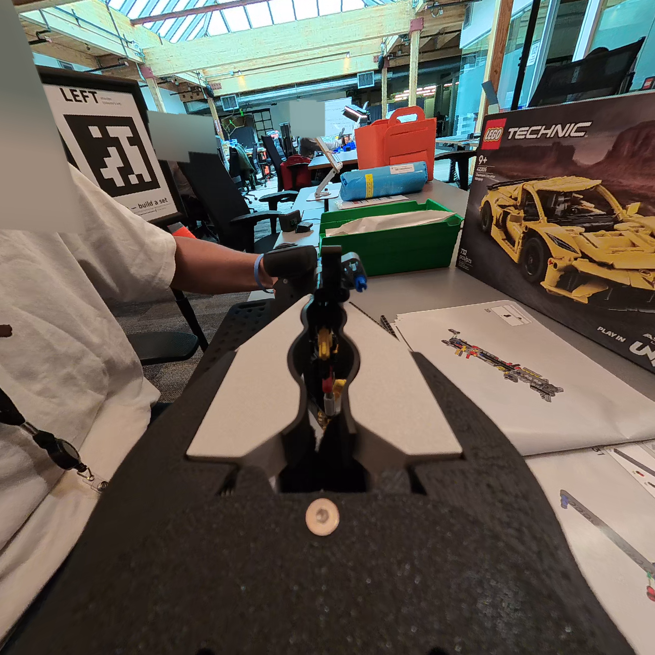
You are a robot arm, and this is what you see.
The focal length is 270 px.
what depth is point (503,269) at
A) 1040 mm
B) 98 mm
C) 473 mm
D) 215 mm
C)

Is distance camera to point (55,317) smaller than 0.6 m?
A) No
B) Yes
B)

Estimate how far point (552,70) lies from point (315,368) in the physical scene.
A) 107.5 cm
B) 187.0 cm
B)

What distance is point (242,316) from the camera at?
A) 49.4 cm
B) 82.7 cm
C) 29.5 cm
A)

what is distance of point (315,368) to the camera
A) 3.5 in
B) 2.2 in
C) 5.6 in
C)

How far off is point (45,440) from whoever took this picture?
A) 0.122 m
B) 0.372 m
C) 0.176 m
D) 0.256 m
D)

